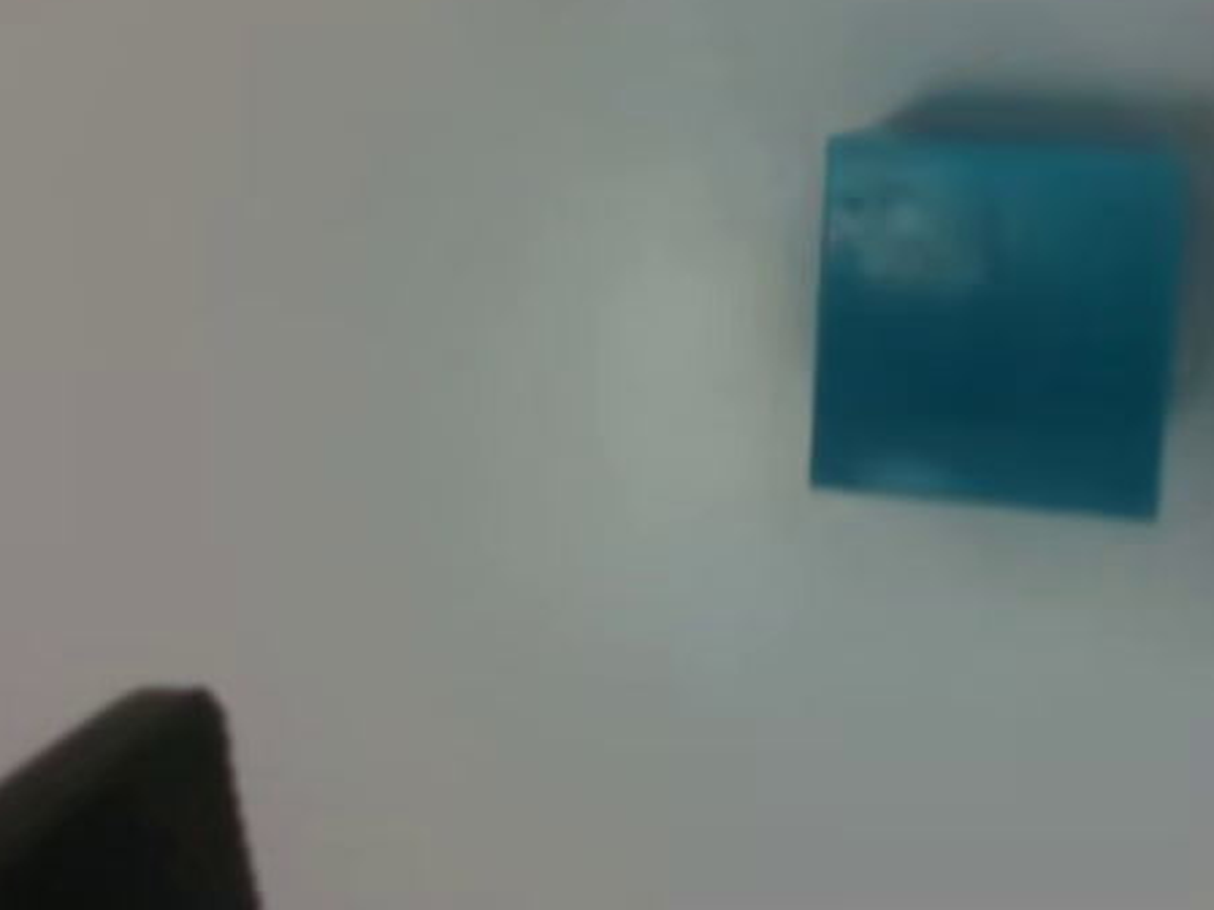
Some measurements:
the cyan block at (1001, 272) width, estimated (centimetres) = 4.1
